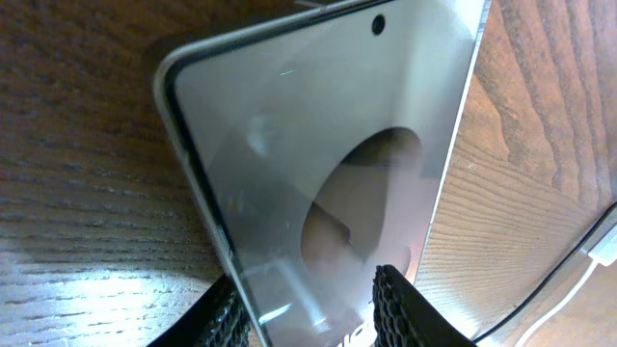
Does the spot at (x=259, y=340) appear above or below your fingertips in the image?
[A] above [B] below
B

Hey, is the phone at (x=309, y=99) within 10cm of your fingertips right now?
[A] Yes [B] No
A

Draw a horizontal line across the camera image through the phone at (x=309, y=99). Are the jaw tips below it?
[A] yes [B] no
A

